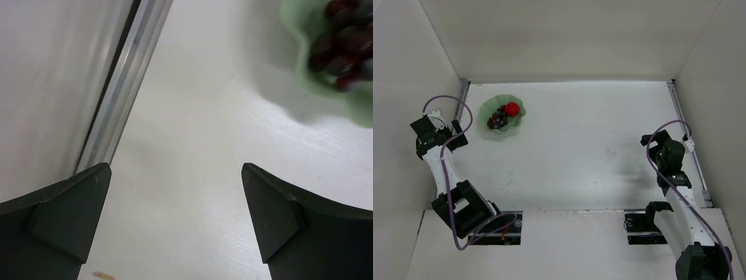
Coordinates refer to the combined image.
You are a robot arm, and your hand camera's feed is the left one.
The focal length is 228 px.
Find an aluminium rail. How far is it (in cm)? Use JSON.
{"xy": [125, 87], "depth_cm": 28.6}
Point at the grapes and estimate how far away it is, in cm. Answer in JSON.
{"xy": [344, 52], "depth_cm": 21.1}
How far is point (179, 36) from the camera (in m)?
0.28
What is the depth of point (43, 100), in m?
0.28
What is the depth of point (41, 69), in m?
0.28
